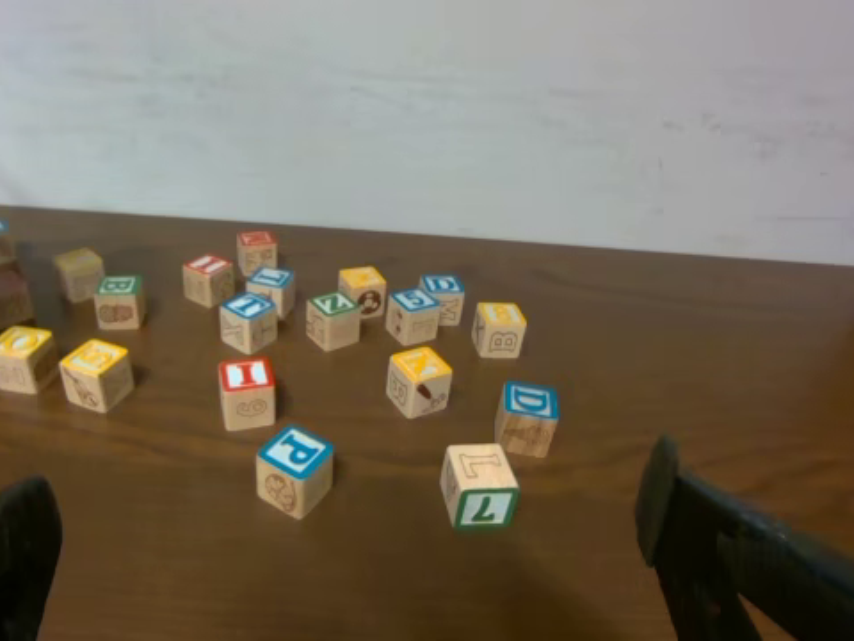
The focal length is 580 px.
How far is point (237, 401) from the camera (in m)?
0.34
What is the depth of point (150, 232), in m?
0.59
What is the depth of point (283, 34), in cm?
52.7
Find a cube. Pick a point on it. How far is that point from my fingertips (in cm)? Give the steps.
Where the fingertips would meet: pixel (343, 530), depth ≈ 9.5 cm
Cube: pixel (298, 454), depth ≈ 29.3 cm
Ahead = object depth − fingertip depth = 29.3 − 9.5 = 19.8 cm
Right of the fingertips ≈ -2.3 cm
Down from the fingertips ≈ 3.4 cm
Total distance = √(ahead² + right² + down²) = √(19.8² + (-2.3)² + 3.4²) = 20.2 cm
